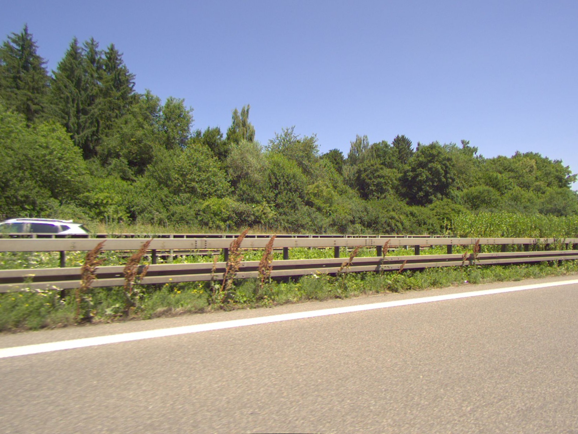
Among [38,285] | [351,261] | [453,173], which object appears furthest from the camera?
[453,173]

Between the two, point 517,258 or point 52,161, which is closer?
point 517,258

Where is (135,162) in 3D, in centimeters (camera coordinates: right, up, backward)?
(-2014, 686, -4648)

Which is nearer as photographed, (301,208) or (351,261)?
(351,261)

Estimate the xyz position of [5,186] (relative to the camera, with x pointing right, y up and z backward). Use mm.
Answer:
(-21324, 2227, -26442)

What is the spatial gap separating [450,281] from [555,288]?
2.26m

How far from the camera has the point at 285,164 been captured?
144ft

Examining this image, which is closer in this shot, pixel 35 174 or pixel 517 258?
pixel 517 258

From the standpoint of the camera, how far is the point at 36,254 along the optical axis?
6598 millimetres

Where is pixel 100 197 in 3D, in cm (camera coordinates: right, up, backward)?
(-1767, 178, -3308)

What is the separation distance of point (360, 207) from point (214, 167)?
19.1 meters

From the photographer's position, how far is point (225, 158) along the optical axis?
4075 cm

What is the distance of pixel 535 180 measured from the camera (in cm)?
7628

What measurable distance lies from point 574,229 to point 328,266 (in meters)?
12.0

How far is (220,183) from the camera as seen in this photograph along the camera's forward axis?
121 feet

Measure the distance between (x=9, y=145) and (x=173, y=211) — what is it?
14.1 m

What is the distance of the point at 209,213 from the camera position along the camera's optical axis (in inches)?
1345

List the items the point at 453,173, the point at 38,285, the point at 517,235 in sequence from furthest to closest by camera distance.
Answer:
the point at 453,173 → the point at 517,235 → the point at 38,285

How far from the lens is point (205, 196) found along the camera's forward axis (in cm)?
3947

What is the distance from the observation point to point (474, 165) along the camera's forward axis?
71900 mm

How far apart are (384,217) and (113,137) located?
3447cm

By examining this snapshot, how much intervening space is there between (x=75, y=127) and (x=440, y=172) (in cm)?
5766

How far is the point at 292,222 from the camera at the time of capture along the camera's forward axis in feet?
125
